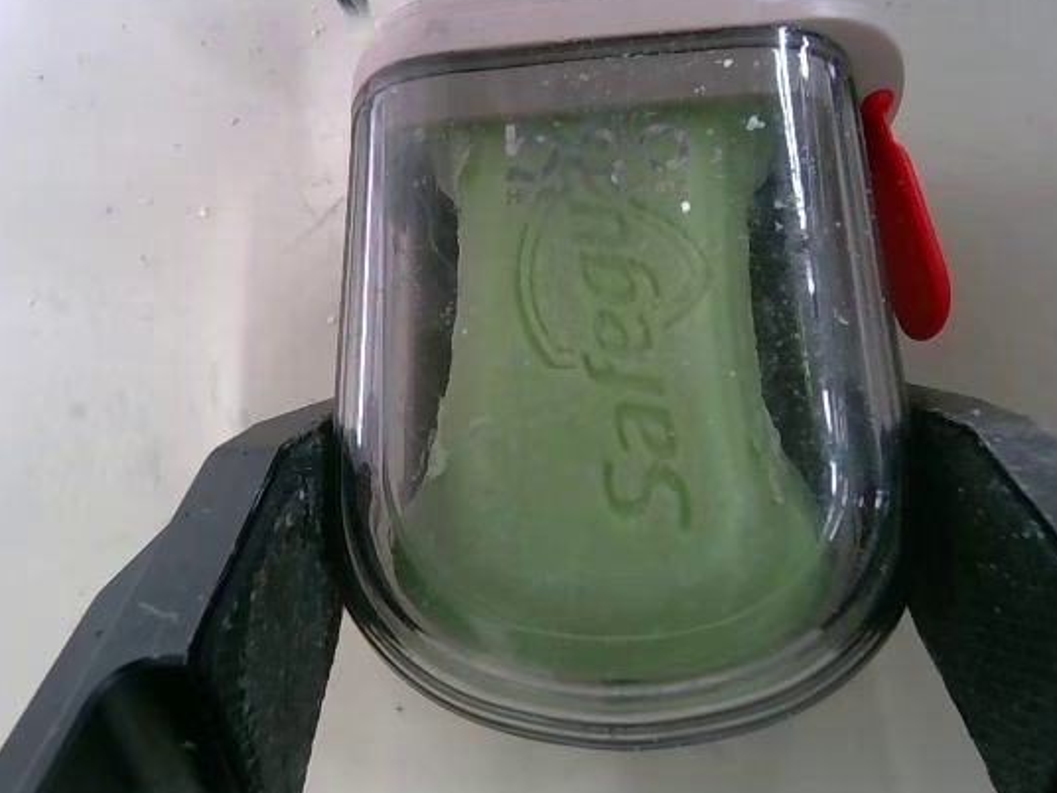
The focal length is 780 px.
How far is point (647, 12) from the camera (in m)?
0.092
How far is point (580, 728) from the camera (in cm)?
7.6
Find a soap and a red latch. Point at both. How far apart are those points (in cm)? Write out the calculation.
Soap: at (608, 519), depth ≈ 7.7 cm
Red latch: at (919, 285), depth ≈ 8.7 cm
Gap in the image plane ≈ 4.3 cm
Depth gap = 8.7 − 7.7 = 1.0 cm
Distance = √(gap in the image plane² + depth gap²) = √(4.3² + 1.0²) = 4.4 cm
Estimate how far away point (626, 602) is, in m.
0.075
